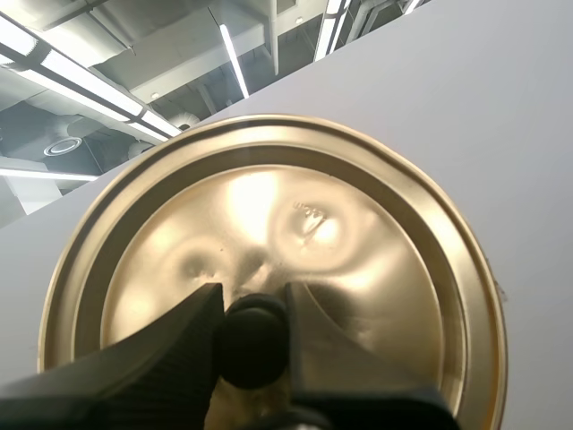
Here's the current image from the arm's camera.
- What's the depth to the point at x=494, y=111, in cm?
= 34.1
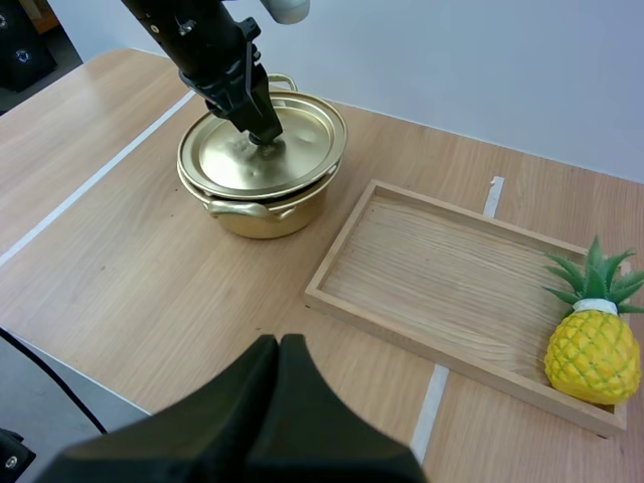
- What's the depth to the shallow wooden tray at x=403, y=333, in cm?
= 32.5
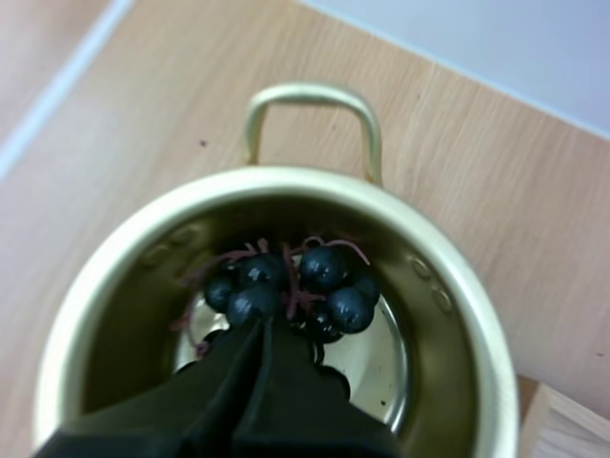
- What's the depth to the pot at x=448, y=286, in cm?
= 13.5
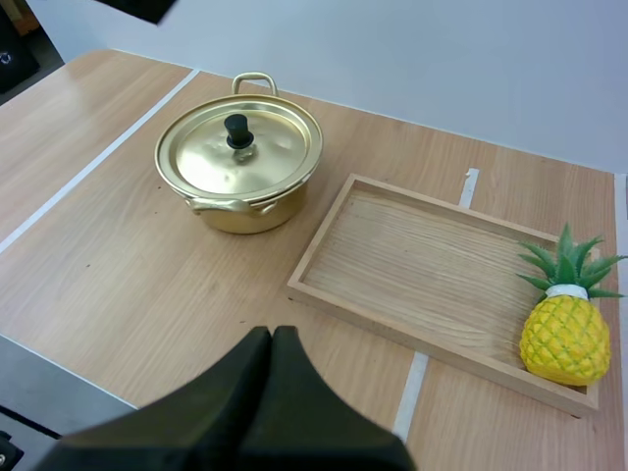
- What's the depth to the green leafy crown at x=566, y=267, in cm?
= 30.3
